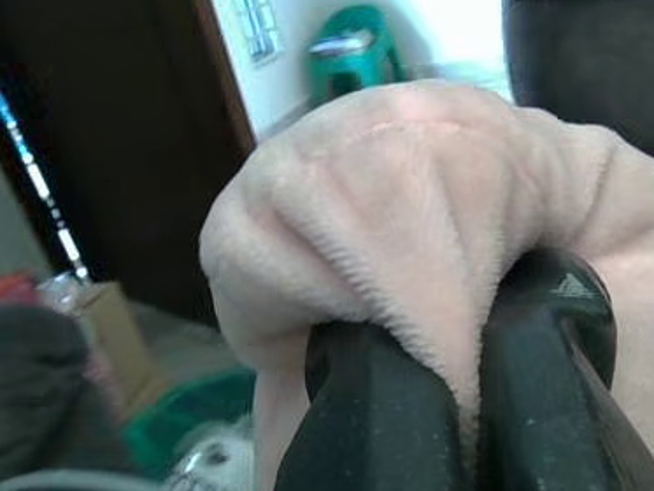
Figure out whether point (x=644, y=65) or point (x=405, y=151) is nearer the camera.
(A) point (x=644, y=65)
(B) point (x=405, y=151)
(B) point (x=405, y=151)
Depth reading at point (x=232, y=193)?
(A) 48 millimetres
(B) 94 millimetres
(B) 94 millimetres
is point (x=295, y=156) closer than 200 millimetres to the camera
(A) Yes
(B) No
(A) Yes
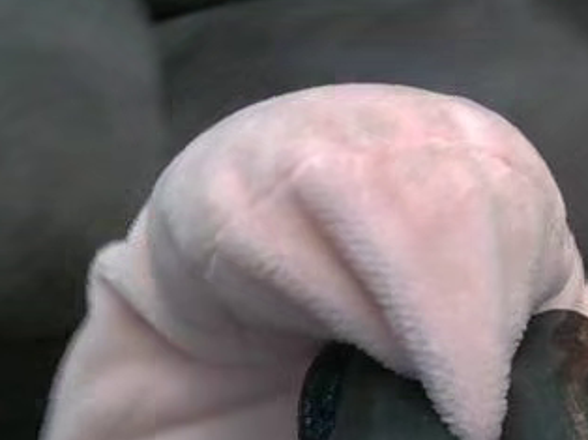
Depth reading at point (x=302, y=175)?
(A) 118 millimetres
(B) 174 millimetres
(C) 256 millimetres
(D) 80 millimetres
(D) 80 millimetres
is point (x=296, y=311) closer than 60 millimetres to the camera
(A) Yes
(B) No
(B) No
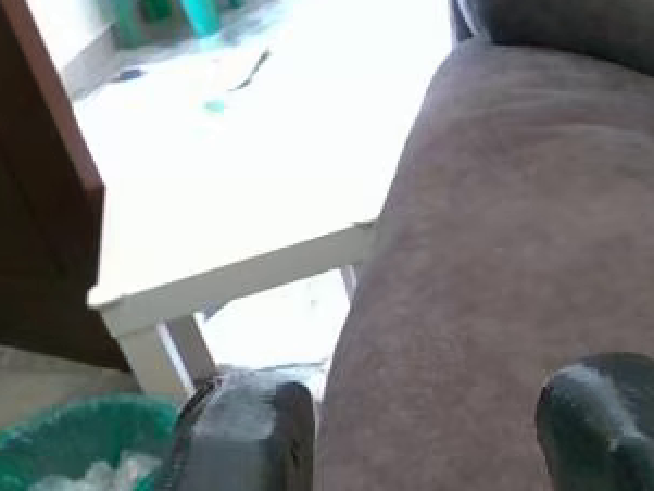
Depth reading at point (x=270, y=174)?
(A) 564 millimetres
(B) 280 millimetres
(C) 1135 millimetres
(C) 1135 millimetres
is point (x=398, y=216) closer than 880 millimetres to the camera
(A) No
(B) Yes
(B) Yes
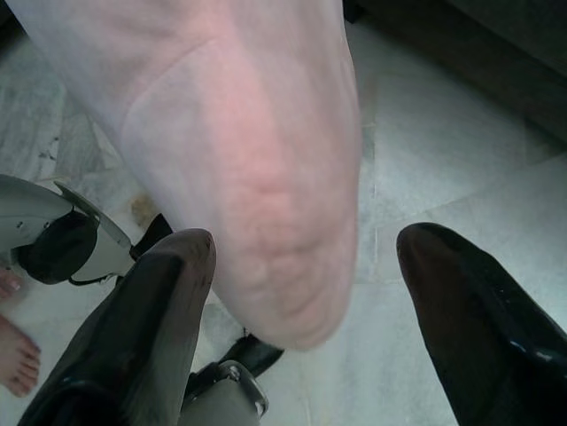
Depth reading at point (x=392, y=323)?
(A) 1268 millimetres
(B) 624 millimetres
(B) 624 millimetres
is point (x=38, y=399) closer than 40 millimetres to the camera
(A) Yes
(B) No
(B) No
